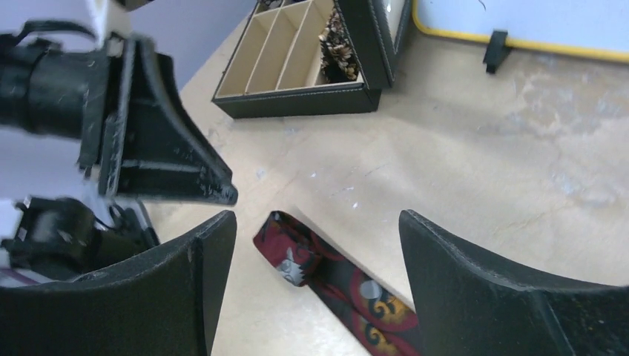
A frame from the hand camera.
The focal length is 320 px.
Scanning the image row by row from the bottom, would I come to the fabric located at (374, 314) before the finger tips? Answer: yes
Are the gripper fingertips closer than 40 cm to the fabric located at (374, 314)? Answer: yes
